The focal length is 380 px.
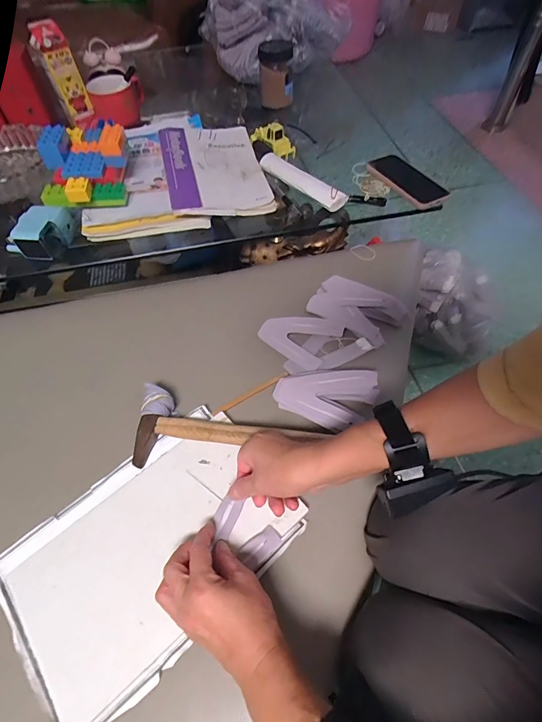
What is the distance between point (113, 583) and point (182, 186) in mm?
592

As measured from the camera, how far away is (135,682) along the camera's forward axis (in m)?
0.349

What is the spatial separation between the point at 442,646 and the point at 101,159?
0.778 m

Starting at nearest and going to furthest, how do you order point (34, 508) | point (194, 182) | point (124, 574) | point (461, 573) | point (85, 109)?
point (461, 573), point (124, 574), point (34, 508), point (194, 182), point (85, 109)

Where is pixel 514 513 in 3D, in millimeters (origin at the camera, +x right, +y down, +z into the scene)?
(231, 145, 357)

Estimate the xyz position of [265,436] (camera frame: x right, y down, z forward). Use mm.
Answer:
(-6, 79, 395)

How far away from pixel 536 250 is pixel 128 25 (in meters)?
1.693

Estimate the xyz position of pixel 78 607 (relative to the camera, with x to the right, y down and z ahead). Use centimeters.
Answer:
(-19.3, 24.7, 37.6)

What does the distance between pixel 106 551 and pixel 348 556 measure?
0.856 feet

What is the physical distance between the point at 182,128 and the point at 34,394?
57.6 centimetres

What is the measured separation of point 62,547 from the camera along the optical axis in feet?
1.335

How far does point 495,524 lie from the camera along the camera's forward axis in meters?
0.355

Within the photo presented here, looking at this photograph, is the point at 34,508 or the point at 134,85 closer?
the point at 34,508

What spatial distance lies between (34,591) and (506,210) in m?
1.537

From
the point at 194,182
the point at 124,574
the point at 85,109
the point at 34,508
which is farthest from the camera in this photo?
the point at 85,109

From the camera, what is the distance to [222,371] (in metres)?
0.631

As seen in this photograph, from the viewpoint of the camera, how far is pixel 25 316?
0.626 metres

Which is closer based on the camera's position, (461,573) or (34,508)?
(461,573)

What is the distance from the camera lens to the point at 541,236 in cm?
128.6

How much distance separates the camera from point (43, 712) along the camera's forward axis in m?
0.337

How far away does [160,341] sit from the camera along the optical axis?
0.597 metres

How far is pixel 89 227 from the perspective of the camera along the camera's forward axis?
616 mm

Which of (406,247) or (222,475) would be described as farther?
(406,247)
